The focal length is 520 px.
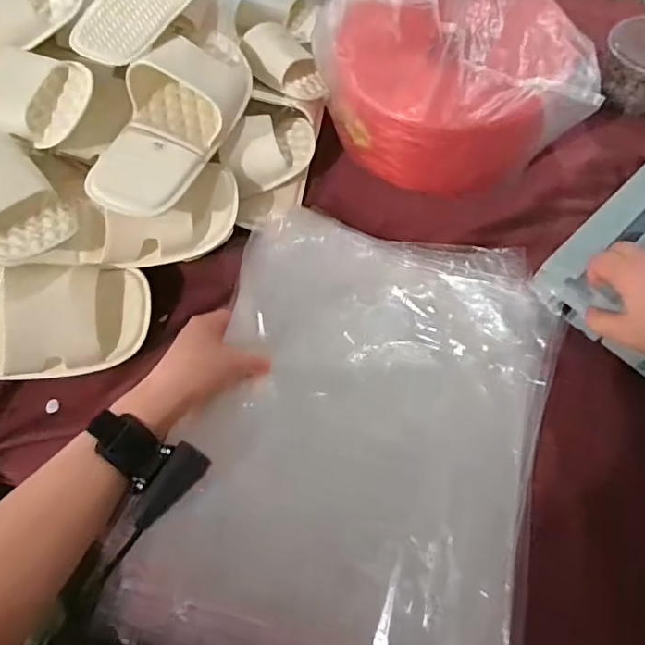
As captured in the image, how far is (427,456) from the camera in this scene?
48.5cm

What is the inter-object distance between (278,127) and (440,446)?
0.432m

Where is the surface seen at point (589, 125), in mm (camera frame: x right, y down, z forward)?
(362, -271, 695)

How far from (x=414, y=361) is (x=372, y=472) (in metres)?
0.111

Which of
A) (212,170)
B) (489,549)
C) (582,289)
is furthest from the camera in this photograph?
(212,170)

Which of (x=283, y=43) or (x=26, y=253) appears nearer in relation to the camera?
(x=26, y=253)

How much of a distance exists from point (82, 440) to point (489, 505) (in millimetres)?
336

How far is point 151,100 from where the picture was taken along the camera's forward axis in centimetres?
54.3

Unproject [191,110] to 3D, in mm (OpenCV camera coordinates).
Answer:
(-149, -240, 553)

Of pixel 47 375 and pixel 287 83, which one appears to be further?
pixel 287 83

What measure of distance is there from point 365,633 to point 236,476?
0.524ft

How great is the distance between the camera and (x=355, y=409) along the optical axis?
507 millimetres

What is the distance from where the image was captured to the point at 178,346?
0.463m

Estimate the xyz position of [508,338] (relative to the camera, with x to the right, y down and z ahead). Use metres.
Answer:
(0.178, 0.012, 0.510)

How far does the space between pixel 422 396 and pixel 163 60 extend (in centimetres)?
44.4

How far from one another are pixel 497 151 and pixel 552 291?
0.172 m

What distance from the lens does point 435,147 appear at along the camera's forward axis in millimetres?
573

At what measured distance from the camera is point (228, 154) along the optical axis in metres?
0.584

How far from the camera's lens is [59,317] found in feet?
1.691

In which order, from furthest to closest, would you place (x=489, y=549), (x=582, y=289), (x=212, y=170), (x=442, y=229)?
1. (x=442, y=229)
2. (x=212, y=170)
3. (x=582, y=289)
4. (x=489, y=549)

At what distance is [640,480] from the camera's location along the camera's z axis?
49.7 cm

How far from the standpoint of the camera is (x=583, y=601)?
19.27 inches

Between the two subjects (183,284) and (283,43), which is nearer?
(183,284)
